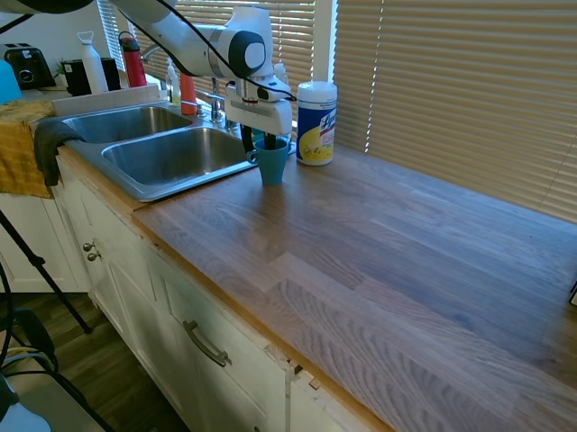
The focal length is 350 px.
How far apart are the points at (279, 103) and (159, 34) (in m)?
0.259
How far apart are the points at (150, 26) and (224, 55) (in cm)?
12.9
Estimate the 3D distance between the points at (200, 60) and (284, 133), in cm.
22.4
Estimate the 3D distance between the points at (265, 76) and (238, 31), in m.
0.127
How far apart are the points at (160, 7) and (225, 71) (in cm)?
19.9
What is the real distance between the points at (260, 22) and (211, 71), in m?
0.138
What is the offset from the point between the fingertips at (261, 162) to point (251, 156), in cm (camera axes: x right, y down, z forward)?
-2.5, -1.9, 1.5
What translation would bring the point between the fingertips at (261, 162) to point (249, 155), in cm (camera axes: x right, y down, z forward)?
-3.1, -2.0, 0.7
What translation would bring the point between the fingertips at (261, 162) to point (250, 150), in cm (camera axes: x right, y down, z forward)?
-2.8, -3.1, 0.3
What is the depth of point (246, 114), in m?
0.838
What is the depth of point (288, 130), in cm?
78.6
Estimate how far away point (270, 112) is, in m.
0.785
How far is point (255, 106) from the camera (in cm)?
80.9
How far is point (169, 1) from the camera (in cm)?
47.9
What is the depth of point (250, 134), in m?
0.889
